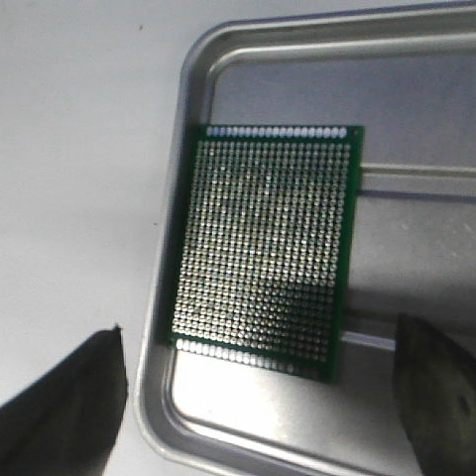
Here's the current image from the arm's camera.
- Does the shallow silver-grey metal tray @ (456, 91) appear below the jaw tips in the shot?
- no
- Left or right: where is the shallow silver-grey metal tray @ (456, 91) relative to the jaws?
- right
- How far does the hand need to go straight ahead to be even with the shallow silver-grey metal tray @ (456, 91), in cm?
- ~5.5 centimetres
